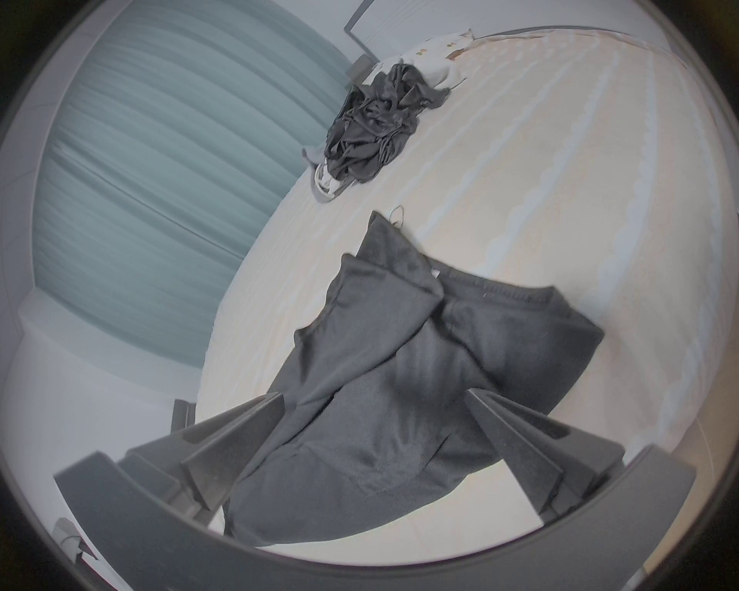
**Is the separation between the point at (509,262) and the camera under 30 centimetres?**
yes

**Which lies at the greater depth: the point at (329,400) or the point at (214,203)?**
the point at (214,203)

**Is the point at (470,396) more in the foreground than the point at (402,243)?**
yes

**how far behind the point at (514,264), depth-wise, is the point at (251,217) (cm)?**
~123.8 centimetres

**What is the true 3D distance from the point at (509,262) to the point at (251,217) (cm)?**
~170.8 centimetres

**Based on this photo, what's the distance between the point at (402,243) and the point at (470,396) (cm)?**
~13.6 centimetres

